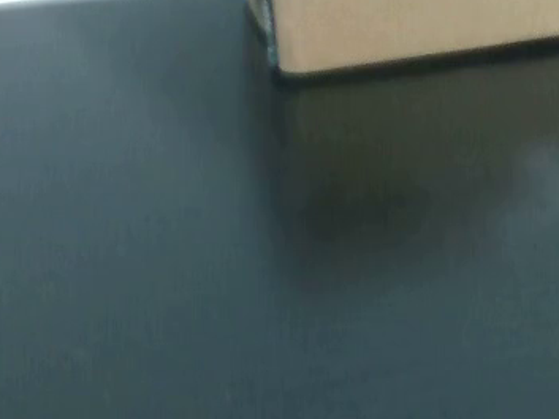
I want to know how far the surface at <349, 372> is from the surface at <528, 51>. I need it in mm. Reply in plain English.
The surface at <349, 372> and the surface at <528, 51> are 225 mm apart.
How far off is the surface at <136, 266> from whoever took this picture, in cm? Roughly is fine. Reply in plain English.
In camera coordinates, the surface at <136, 266> has a depth of 34 cm.
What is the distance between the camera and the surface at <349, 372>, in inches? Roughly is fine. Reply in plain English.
The surface at <349, 372> is at a depth of 11 in.
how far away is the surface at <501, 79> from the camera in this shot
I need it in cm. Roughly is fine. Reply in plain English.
The z-distance from the camera to the surface at <501, 79> is 43 cm.
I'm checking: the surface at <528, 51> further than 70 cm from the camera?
No.
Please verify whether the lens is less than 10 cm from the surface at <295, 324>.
No.
